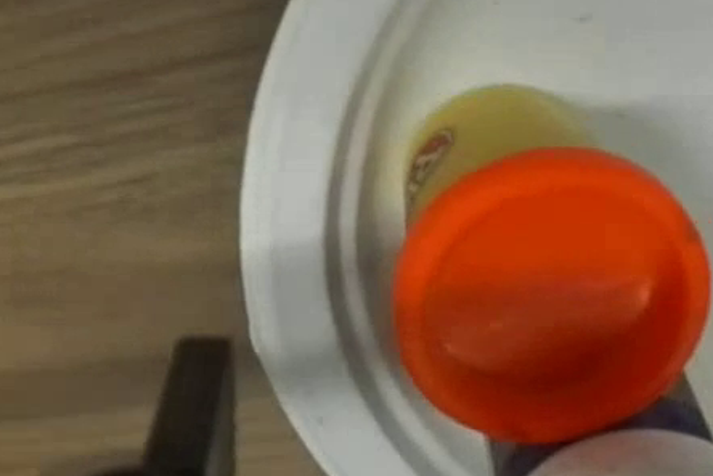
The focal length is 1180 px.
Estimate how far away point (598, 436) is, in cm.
19.4
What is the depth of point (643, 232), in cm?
17.7
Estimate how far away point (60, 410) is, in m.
0.267
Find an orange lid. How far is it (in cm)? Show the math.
Pixel: (554, 261)
Edge pixels: (398, 345), (701, 244)
Span in the image = √((701 - 398)² + (345 - 244)²) = 319 px
True span ≈ 4.9 cm
Depth = focal length × true span / span in the image = 1180 × 4.9 / 319 = 18.1 cm
